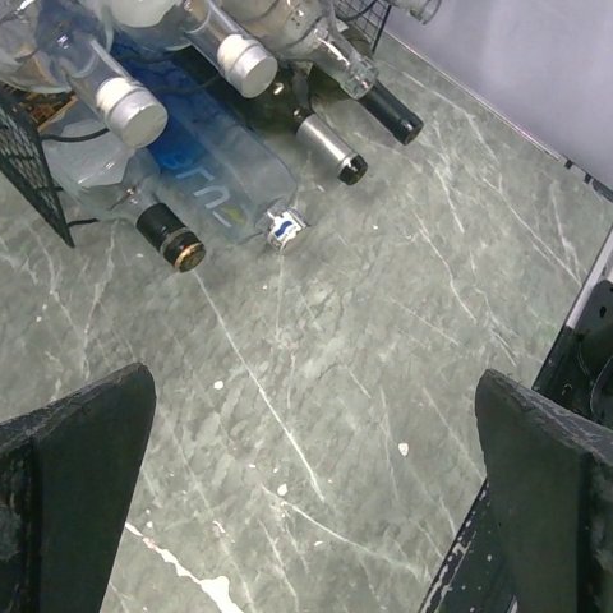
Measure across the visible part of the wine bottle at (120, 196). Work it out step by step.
True size ≈ 6.2 cm
Edges: (104, 219), (150, 156)
Apparent size = sqrt((150 - 104)^2 + (219 - 156)^2) = 78 px
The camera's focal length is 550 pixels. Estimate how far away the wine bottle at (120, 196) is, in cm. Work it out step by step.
Depth = focal length * true size / apparent size = 550 * 6.2 / 78 = 43.7 cm
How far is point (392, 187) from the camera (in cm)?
57.8
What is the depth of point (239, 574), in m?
0.383
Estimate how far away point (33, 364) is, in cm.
40.3
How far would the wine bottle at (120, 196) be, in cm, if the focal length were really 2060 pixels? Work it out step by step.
Depth = focal length * true size / apparent size = 2060 * 6.2 / 78 = 163.7 cm
